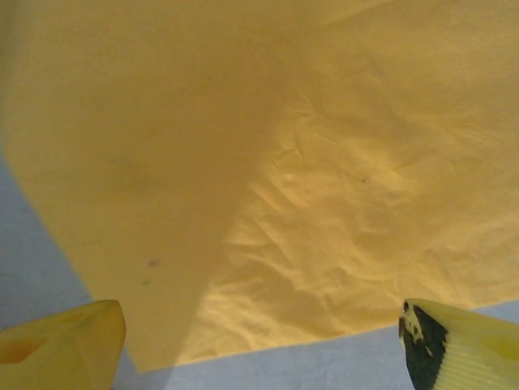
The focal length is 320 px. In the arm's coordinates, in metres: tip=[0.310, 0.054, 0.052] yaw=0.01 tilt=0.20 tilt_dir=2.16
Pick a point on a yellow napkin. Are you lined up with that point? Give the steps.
Yellow napkin: at (324, 162)
Going straight down, the gripper lands at: (270, 255)
Offset right in the picture ~ 0.019 m
Offset up in the picture ~ 0.039 m
Picture right, in the arm's axes = (cos(yaw), sin(yaw)) = (cos(0.01), sin(0.01)) = (1.000, 0.010)
Picture up, in the arm's axes = (-sin(yaw), cos(yaw)) = (-0.010, 1.000)
Move = offset right * picture right + offset up * picture up = 0.019 * (1.000, 0.010) + 0.039 * (-0.010, 1.000) = (0.019, 0.039) m
Goal = tip + move = (0.310, 0.054) + (0.019, 0.039) = (0.329, 0.093) m
Length of the move = sqrt(0.019**2 + 0.039**2) = 0.043 m
Lined up (within 0.02 m)? 0.043 >= 0.02, so no
